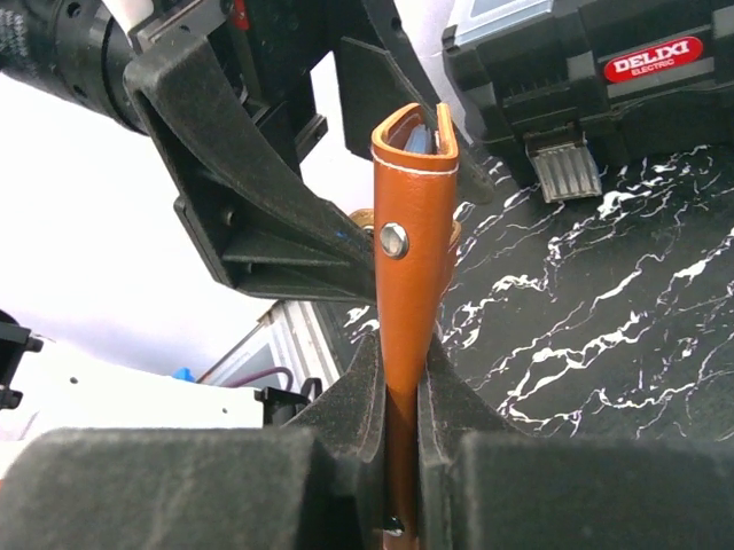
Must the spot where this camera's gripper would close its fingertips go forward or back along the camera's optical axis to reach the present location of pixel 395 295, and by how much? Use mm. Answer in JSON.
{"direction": "back", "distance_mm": 54}

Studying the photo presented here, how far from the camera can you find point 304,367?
0.706 m

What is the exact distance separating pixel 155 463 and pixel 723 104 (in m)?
0.530

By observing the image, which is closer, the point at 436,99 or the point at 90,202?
the point at 436,99

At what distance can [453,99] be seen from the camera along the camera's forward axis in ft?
2.262

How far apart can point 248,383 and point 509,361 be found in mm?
421

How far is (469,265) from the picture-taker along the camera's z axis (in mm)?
616

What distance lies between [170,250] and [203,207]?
570 millimetres

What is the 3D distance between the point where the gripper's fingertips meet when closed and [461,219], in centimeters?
53.9

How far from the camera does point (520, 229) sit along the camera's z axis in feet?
1.951

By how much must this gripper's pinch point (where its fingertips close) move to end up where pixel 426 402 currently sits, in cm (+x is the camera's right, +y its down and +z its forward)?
(0.0, 0.3, -5.8)

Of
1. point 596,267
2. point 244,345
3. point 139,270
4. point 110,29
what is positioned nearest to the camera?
point 110,29

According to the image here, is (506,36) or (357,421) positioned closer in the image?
(357,421)

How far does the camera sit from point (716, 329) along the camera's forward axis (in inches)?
15.85

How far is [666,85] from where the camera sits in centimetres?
42.8

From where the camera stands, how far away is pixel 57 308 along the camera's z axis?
0.691m

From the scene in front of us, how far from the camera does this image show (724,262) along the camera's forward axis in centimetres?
42.6

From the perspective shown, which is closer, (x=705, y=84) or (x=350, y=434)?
(x=350, y=434)

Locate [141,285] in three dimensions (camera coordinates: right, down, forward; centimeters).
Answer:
(-30.9, 1.5, 71.4)

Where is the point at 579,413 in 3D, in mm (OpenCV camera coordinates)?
(196, 127, 439)

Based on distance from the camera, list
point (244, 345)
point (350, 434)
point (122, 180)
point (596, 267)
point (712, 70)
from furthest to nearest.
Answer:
point (244, 345)
point (122, 180)
point (596, 267)
point (712, 70)
point (350, 434)

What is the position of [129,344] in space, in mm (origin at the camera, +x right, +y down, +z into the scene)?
(-349, 103, 763)

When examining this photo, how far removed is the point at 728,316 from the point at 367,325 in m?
0.412

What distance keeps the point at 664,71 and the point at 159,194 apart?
0.574 meters

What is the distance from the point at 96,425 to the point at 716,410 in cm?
48.2

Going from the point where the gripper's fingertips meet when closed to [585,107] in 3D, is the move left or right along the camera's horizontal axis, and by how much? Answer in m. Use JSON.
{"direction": "right", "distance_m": 0.201}

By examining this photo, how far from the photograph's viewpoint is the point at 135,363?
0.790 meters
